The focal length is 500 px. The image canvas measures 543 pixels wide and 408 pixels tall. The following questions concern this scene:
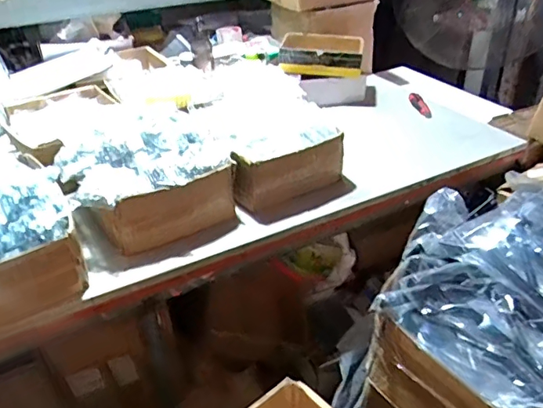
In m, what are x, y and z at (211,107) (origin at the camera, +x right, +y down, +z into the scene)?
(-0.137, -0.220, 1.156)

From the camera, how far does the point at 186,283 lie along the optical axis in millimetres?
976

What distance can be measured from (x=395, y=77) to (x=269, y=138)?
1.014m

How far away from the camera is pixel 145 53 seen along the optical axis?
158.6 cm

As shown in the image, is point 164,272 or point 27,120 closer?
point 164,272

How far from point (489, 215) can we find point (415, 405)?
40.4cm

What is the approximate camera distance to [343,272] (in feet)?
5.143

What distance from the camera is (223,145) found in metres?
1.045

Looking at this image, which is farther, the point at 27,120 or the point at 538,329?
the point at 27,120

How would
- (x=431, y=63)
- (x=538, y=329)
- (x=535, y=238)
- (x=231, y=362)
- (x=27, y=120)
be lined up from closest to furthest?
(x=538, y=329)
(x=535, y=238)
(x=27, y=120)
(x=231, y=362)
(x=431, y=63)

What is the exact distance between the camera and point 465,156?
4.785ft

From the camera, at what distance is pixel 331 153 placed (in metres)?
1.105

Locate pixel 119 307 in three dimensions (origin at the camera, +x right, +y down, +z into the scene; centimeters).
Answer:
(-28.6, 19.5, 94.8)

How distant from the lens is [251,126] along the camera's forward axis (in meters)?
1.113

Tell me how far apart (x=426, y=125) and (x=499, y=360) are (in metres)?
0.867

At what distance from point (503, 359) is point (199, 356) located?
0.841 metres

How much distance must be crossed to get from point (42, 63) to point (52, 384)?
2.950 ft

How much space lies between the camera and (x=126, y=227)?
924mm

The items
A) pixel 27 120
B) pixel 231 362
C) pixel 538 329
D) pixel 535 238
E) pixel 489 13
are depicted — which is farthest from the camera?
pixel 489 13

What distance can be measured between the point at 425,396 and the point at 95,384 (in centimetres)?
81.6

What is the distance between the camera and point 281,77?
54.77 inches

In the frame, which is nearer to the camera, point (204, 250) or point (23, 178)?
point (23, 178)

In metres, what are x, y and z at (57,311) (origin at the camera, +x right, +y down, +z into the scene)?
(-0.374, 0.188, 0.882)
